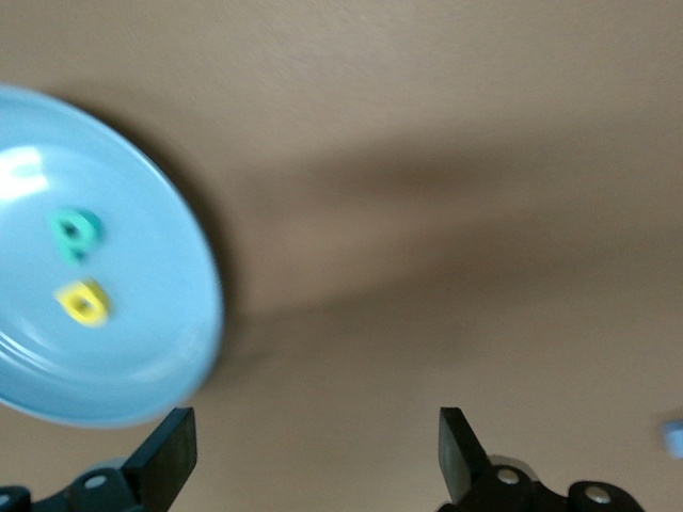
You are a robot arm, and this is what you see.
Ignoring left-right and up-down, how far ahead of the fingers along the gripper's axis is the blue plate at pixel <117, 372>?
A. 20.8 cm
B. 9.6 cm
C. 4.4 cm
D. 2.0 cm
B
